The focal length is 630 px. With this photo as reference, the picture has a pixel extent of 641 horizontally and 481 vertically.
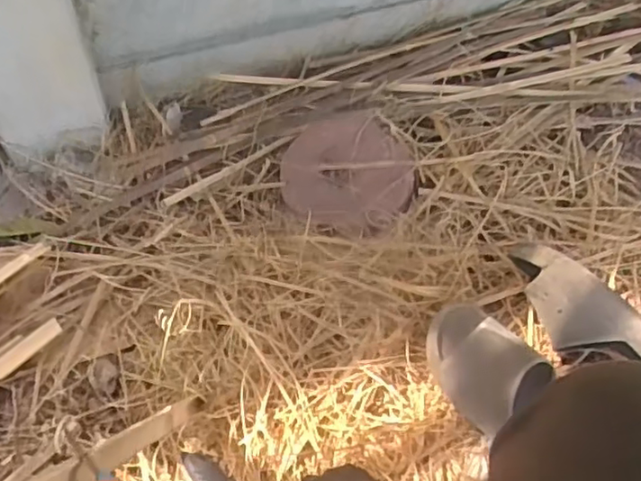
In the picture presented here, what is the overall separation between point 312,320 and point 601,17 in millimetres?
885

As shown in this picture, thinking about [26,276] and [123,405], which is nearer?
[123,405]

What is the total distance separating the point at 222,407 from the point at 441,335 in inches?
11.90

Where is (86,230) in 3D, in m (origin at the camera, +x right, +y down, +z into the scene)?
(-0.376, -0.017, 1.010)

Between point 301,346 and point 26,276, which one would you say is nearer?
point 301,346

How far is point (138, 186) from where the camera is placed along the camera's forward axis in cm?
104.6

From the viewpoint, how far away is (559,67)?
117.4 cm

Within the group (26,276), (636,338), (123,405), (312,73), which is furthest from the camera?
(312,73)

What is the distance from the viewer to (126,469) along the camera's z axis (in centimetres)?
75.2

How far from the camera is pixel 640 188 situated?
1.052m

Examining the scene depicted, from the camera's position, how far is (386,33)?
122.6 centimetres

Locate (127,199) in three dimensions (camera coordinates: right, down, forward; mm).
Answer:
(-321, -68, 1042)

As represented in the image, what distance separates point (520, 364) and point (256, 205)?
18.70 inches

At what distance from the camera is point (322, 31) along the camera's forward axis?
3.864ft

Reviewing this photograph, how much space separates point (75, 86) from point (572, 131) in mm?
837

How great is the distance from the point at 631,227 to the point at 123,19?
876 mm

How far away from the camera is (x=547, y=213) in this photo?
0.978 metres

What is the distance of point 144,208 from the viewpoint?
1033 millimetres

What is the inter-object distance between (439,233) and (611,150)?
0.385 metres

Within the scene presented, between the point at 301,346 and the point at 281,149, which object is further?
the point at 281,149

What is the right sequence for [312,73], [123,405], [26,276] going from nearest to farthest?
[123,405] < [26,276] < [312,73]

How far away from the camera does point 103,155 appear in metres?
1.086

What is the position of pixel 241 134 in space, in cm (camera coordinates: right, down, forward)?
(-13.3, -17.8, 105.5)
